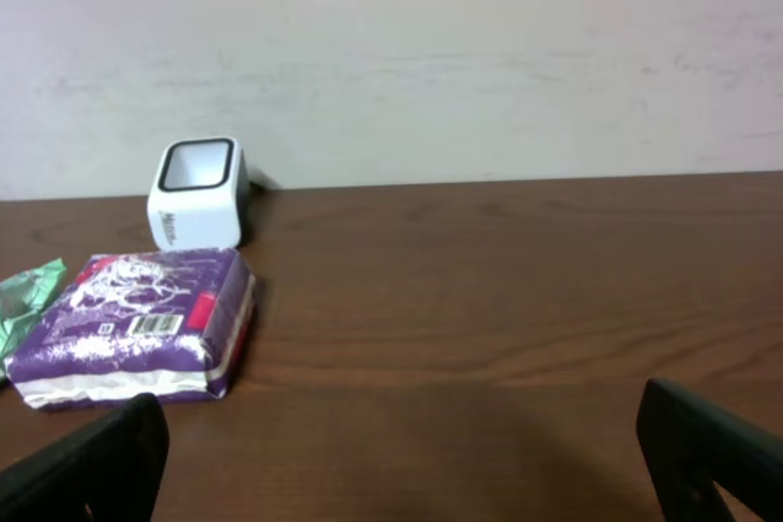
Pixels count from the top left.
On which side of the gripper does the mint-green packet seen at (x=26, y=292) appear in the picture, right or left?
Answer:
left
With the gripper held still, toward which side of the image should the purple packet seen at (x=139, y=332) be moved to come in line with it?
Answer:
right
